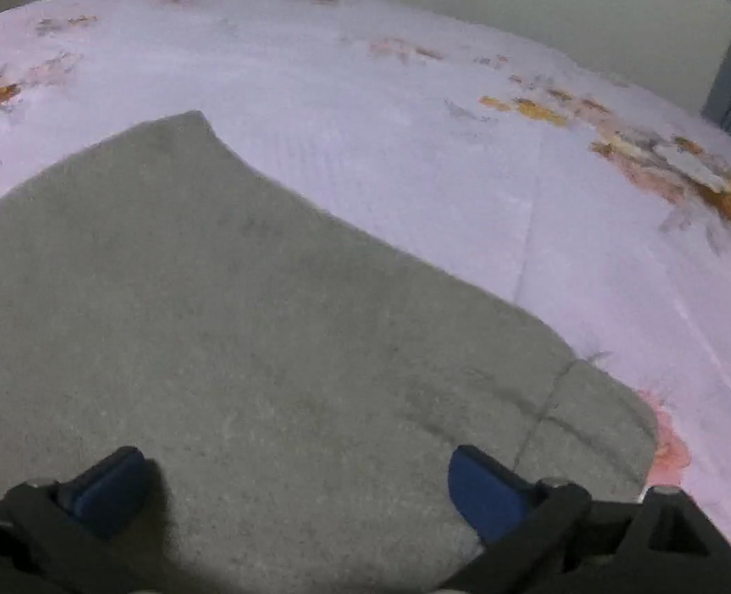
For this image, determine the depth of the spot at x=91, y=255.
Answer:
7.8 inches.
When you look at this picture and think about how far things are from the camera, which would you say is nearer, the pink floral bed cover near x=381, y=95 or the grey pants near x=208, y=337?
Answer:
The grey pants.
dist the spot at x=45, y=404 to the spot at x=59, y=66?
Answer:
19.9 inches.
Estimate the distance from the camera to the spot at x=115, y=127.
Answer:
13.7 inches.
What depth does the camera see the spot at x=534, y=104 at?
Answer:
22.4 inches.
